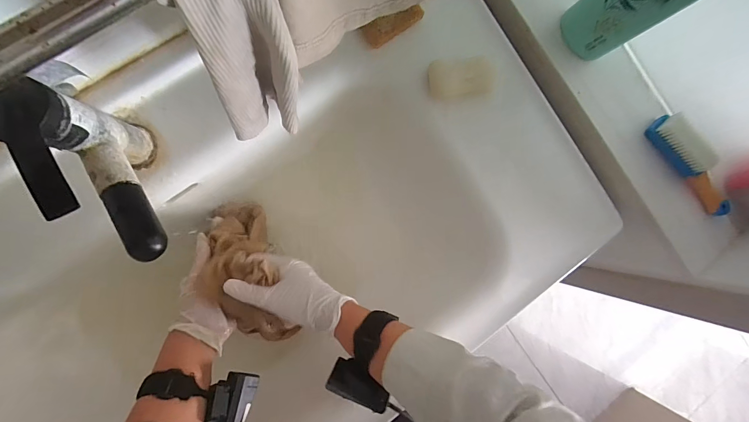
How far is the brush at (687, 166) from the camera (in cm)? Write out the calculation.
Edges: (655, 119), (729, 212)
Real size across the line of sight ≈ 15.4 cm
Size in pixels = √((729 − 655)² + (212 − 119)²) = 119 px
Focal length ≈ 350 px
Distance from the camera = focal length × real size / size in pixels = 350 × 15.4 / 119 = 45.3 cm
